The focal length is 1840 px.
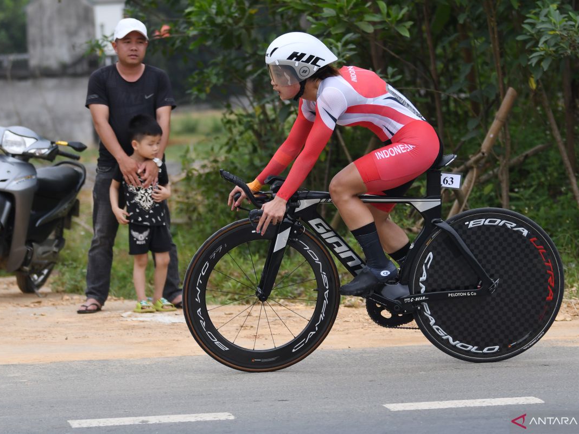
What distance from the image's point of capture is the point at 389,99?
980 centimetres

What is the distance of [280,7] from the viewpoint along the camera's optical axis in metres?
17.3

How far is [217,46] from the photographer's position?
60.3ft

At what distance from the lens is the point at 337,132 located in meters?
18.4

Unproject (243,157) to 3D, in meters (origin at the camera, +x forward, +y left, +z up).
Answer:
(20.48, 0.51, 0.67)

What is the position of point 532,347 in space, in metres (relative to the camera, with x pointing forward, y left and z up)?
(11.30, -1.49, -0.80)

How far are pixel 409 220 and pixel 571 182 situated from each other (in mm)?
1498

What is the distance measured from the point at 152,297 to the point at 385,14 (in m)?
3.39

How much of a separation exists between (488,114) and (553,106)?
3.75ft

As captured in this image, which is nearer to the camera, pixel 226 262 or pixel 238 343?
pixel 238 343

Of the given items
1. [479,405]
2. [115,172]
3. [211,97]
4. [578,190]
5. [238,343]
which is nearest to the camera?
[479,405]

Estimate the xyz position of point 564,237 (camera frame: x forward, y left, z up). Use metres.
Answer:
(16.99, -2.54, -0.19)

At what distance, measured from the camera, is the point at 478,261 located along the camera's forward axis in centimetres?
1016

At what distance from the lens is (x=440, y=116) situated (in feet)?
60.1

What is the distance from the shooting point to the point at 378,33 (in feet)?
55.6

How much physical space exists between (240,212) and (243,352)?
33.7ft

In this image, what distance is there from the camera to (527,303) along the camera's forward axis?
33.7 ft

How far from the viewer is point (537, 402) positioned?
883 cm

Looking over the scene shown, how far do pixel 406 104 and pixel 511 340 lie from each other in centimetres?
148

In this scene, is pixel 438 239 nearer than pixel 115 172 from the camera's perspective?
Yes

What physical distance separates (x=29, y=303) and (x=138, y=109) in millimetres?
2768

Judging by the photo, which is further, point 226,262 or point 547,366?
point 226,262

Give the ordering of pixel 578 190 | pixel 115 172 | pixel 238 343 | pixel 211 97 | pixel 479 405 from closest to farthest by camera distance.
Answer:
1. pixel 479 405
2. pixel 238 343
3. pixel 115 172
4. pixel 578 190
5. pixel 211 97
